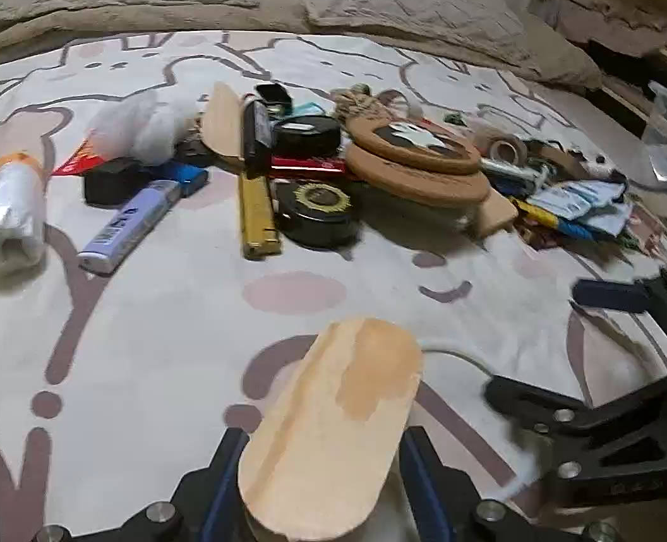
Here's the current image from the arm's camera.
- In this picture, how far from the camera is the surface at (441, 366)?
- 16.4 cm.
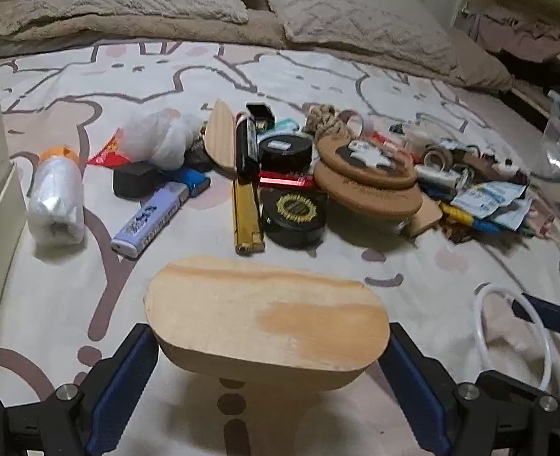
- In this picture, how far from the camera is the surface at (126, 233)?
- 19.1 cm.
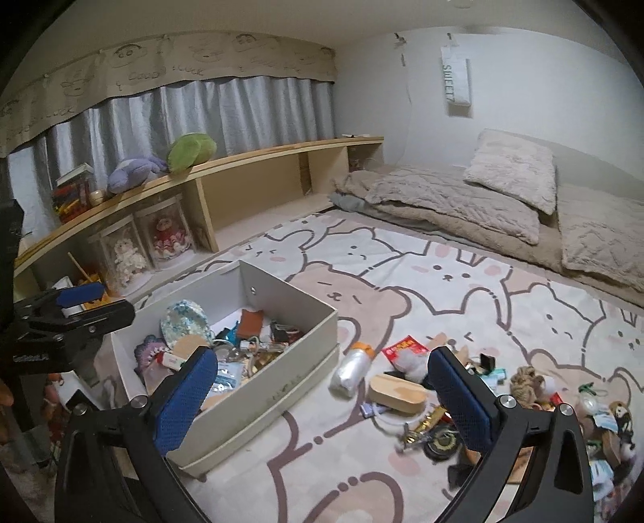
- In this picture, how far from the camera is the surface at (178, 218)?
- 67.3 cm.
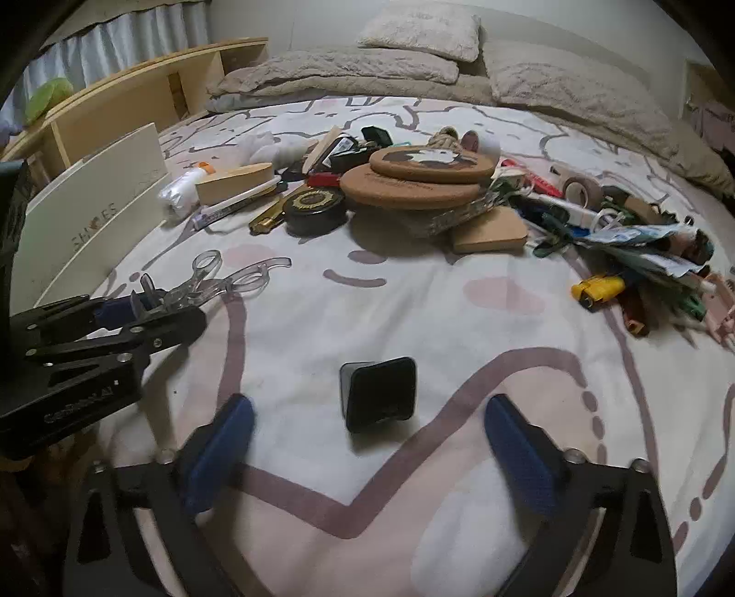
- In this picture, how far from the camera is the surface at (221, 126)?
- 55.5 cm.
